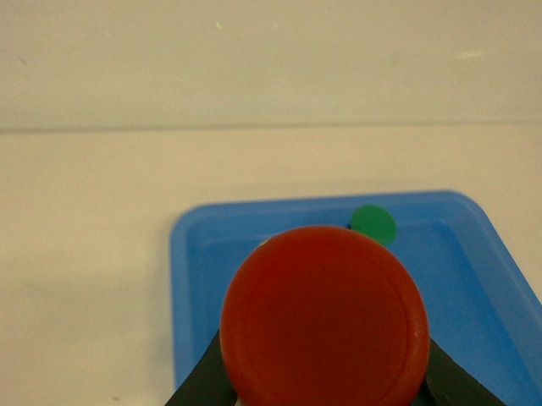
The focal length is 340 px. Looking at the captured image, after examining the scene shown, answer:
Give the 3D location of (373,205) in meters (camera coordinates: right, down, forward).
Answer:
(0.079, -0.006, 0.286)

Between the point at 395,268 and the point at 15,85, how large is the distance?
41.8cm

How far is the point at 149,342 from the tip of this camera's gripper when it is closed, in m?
0.211

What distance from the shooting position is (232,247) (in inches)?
12.53

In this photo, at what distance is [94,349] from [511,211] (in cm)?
47.3

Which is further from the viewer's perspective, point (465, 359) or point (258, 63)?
point (258, 63)

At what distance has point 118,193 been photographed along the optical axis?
0.333 m

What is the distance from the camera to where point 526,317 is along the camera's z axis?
317 millimetres

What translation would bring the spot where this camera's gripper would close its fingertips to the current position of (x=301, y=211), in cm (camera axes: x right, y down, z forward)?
(1.3, -2.4, 22.3)

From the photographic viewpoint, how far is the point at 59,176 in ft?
1.090

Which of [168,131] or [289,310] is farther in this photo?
[168,131]

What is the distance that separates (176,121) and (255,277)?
384 mm

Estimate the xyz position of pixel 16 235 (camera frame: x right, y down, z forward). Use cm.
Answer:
(-22.6, 1.9, 29.2)

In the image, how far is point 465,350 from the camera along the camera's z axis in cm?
31.1

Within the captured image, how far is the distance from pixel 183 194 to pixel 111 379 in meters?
0.172

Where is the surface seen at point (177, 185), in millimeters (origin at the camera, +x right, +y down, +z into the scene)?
(-104, -28, 350)

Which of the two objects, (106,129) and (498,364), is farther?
(106,129)

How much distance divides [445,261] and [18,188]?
0.429 meters

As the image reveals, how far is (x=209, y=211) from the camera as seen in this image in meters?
0.301

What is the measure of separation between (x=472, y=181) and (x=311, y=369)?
1.499 feet

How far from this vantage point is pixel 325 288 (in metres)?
0.066

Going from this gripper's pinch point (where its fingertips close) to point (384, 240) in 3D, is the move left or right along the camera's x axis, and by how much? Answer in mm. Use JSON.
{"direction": "right", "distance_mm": 76}

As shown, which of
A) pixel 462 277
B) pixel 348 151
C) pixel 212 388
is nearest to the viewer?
pixel 212 388

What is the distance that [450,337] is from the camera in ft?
1.036

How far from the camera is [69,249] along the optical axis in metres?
0.293

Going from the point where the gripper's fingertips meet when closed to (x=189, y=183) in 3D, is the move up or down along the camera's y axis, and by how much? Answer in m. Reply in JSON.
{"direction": "up", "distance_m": 0.054}

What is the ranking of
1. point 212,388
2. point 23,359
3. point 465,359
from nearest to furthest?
point 212,388 < point 23,359 < point 465,359
